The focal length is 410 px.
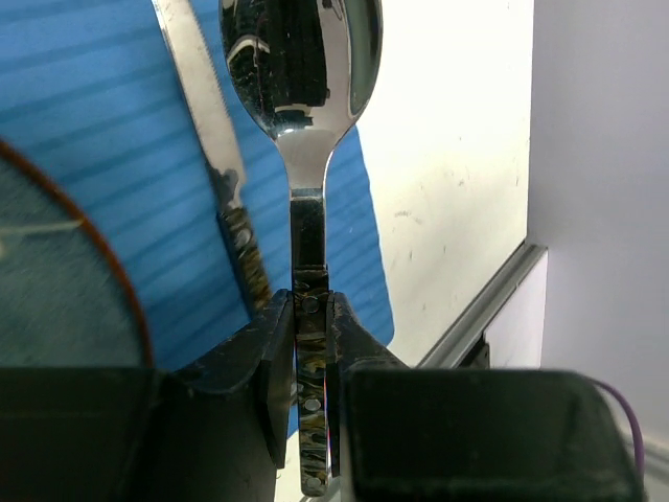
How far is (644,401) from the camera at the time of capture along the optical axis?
0.559 m

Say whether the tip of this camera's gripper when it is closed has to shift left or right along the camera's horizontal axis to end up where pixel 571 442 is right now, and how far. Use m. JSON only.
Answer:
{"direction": "right", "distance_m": 0.024}

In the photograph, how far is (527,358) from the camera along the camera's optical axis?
1.920 feet

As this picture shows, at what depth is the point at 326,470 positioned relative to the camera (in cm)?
12.6

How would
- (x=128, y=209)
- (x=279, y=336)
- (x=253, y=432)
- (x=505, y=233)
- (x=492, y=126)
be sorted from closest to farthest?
(x=253, y=432), (x=279, y=336), (x=128, y=209), (x=492, y=126), (x=505, y=233)

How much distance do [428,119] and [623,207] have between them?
314mm

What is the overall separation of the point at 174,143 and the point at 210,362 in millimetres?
104

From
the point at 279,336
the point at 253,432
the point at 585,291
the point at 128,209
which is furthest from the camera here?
the point at 585,291

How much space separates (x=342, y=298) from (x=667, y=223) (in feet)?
1.538

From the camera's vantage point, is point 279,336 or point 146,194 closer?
point 279,336

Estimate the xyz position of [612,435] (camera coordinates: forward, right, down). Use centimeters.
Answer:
(3.1, 2.2, 1.4)

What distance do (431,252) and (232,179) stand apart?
197 millimetres

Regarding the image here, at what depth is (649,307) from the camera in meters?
0.490

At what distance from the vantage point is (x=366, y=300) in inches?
10.41

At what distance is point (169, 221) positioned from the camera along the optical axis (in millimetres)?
162

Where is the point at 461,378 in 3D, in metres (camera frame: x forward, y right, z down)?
(0.034, 0.011, 0.010)

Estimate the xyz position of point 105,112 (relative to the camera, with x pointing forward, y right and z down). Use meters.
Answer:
(0.137, -0.075, -0.048)

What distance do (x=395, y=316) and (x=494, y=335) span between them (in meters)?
0.211

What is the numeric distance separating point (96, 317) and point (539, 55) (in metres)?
0.476

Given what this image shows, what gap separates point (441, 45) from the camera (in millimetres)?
274

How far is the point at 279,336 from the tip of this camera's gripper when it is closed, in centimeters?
5.0

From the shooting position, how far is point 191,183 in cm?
16.5

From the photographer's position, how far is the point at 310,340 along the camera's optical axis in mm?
132

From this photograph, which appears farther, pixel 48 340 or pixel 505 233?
pixel 505 233

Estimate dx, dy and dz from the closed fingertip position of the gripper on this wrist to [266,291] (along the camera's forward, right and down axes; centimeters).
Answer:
(5.0, -2.4, 0.1)

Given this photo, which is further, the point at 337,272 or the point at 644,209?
the point at 644,209

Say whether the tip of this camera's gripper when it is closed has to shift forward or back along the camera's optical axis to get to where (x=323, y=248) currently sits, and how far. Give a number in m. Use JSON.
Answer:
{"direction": "back", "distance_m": 0.018}
